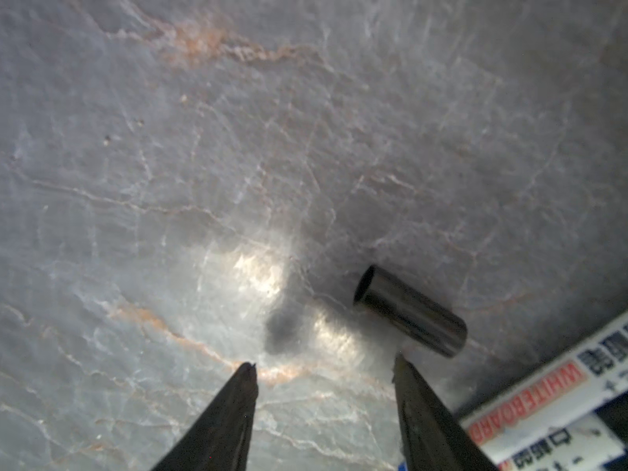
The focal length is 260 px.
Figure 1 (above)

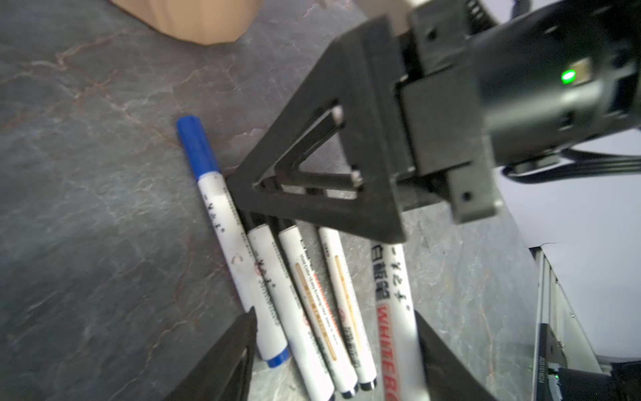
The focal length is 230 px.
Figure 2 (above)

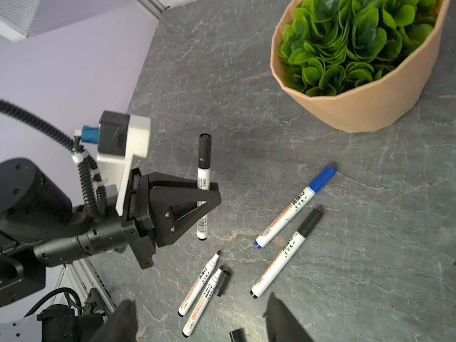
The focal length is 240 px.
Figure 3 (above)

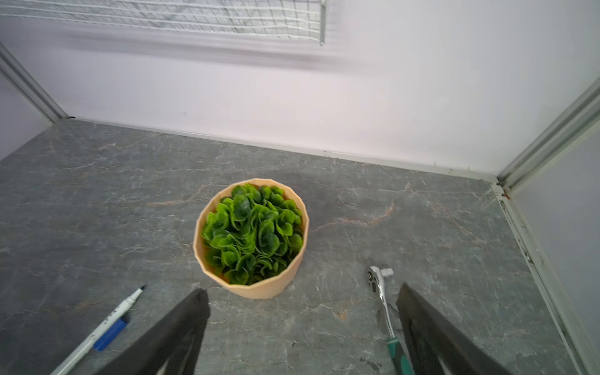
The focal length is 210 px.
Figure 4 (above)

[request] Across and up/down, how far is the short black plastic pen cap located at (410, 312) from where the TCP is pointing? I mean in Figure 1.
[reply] right 1.1in, up 1.1in
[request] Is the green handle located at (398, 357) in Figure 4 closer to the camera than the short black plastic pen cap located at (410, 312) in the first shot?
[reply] no
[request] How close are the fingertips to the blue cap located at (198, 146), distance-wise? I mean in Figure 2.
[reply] about 4.4in
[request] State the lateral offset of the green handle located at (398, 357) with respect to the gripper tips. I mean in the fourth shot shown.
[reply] right 4.7in
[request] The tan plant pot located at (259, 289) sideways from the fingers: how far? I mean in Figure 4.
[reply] left 1.8in
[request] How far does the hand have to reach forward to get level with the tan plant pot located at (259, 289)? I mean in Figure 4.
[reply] about 3.7in
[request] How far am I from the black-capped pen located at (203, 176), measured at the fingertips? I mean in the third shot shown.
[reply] about 7.0in
